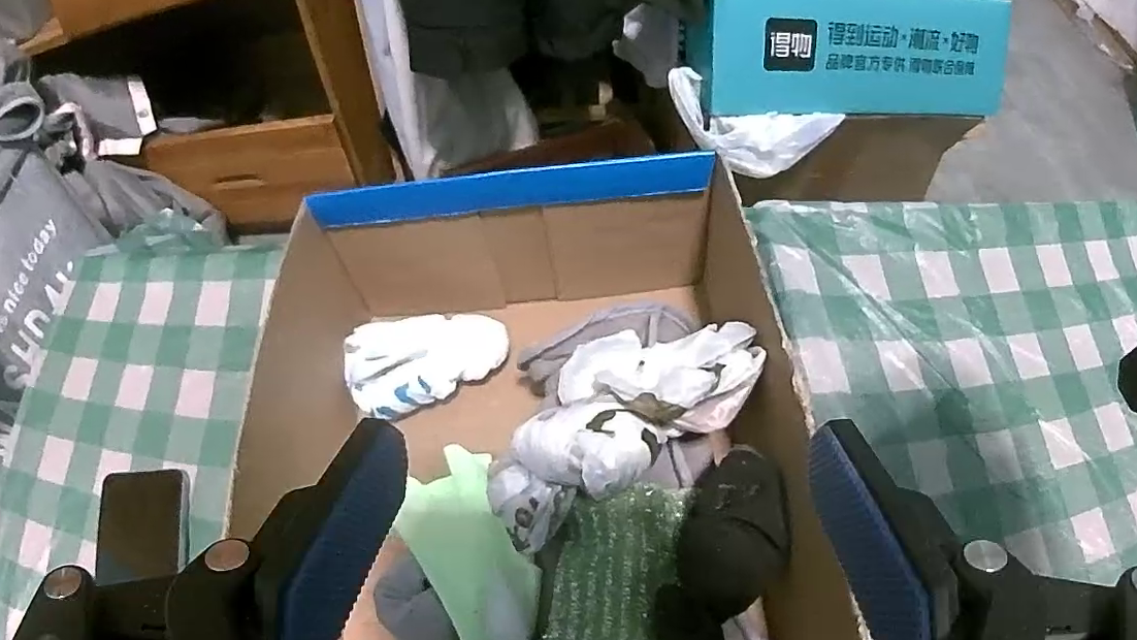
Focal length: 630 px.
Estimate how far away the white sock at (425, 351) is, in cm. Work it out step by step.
Real size: about 5.1 cm
Opposite edges: (421, 316), (433, 406)
Size in pixels = sqrt((433 - 421)^2 + (406 - 316)^2) = 91 px
Distance from the camera = focal length * real size / size in pixels = 630 * 5.1 / 91 = 35.3 cm
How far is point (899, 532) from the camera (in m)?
0.08
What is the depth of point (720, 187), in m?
0.31
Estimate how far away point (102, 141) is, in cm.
71.7
